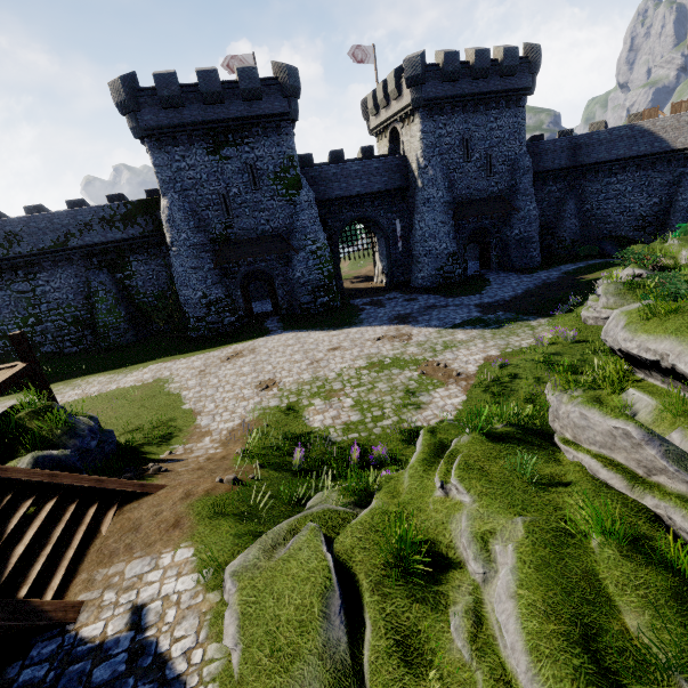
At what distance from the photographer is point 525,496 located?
5.73 metres

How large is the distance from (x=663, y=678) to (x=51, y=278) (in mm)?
35551

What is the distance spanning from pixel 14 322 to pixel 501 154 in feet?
135

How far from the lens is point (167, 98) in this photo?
22.6 metres

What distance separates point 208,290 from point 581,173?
35.0m

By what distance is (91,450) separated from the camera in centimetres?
1004

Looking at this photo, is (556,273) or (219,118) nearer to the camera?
(219,118)

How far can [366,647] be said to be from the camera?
4585mm

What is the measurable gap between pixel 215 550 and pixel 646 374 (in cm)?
1158

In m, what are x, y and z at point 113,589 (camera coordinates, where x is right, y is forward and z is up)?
(-3.85, 6.22, -4.09)

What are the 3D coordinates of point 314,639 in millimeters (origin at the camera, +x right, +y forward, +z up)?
(-364, 4590, -3632)

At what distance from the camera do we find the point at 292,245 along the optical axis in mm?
27483

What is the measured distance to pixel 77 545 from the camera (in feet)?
23.1

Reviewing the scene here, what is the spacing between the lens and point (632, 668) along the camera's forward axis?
354 cm

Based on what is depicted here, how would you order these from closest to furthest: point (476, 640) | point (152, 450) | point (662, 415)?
point (476, 640) → point (662, 415) → point (152, 450)

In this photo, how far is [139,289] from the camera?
29276mm

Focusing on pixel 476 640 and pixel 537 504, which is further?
pixel 537 504

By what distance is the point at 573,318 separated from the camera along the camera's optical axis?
705 inches

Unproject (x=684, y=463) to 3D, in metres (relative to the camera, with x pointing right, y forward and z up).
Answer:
(5.04, 5.43, -1.77)

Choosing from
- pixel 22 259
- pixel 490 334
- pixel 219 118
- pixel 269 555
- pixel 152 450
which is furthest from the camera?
pixel 22 259

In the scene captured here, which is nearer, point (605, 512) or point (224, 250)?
point (605, 512)

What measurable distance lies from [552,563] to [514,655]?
1.22 metres

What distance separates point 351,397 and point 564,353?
868cm
